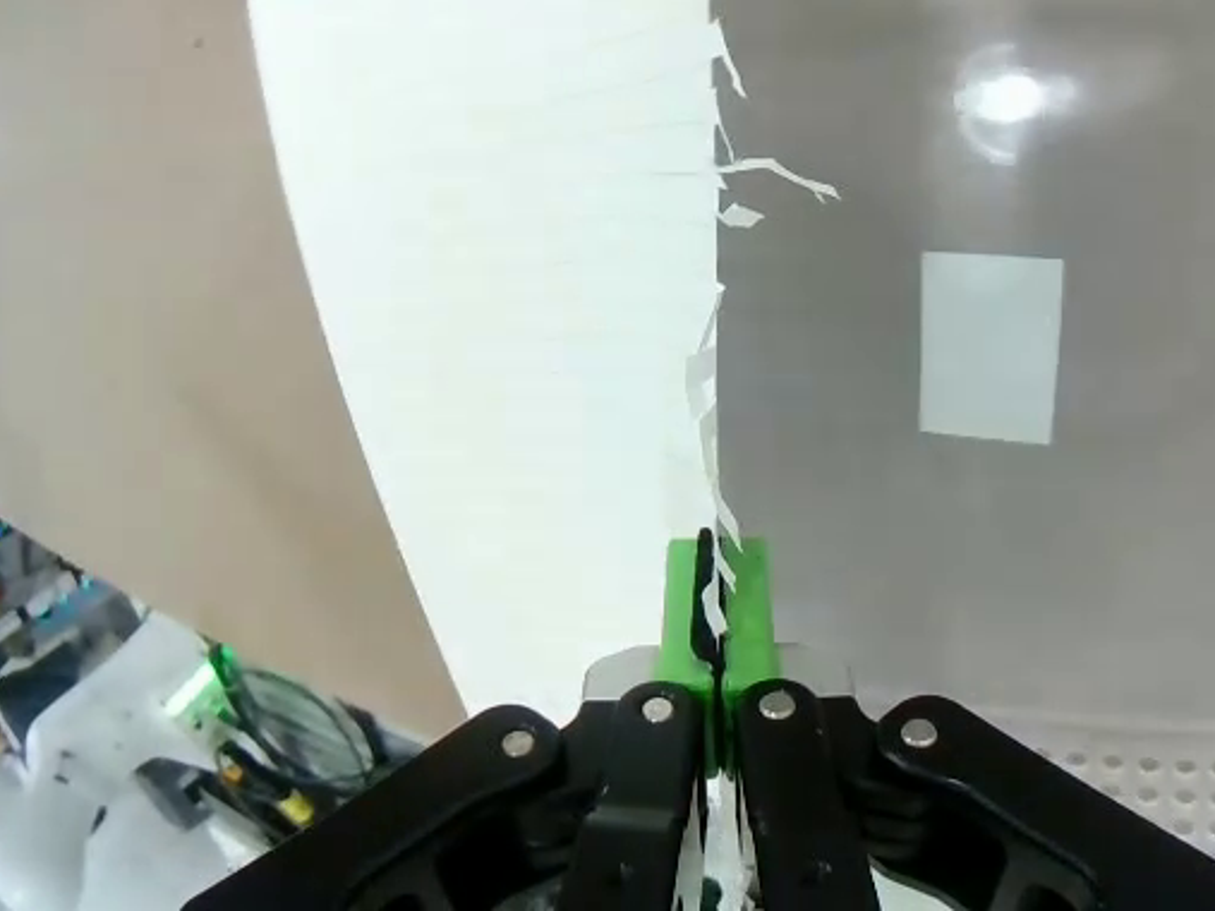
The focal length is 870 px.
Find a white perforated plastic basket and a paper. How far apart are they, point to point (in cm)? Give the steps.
White perforated plastic basket: at (1197, 593), depth: about 21.5 cm
Paper: at (988, 305), depth: about 21.0 cm
Offset in the image plane: about 10.4 cm
Depth offset = 21.5 - 21.0 = 0.5 cm
Total distance = sqrt(offset in the image plane^2 + depth offset^2) = sqrt(10.4^2 + 0.5^2) = 10.4 cm
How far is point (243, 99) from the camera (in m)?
0.286
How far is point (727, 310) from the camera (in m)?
0.238
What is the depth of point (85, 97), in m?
0.332
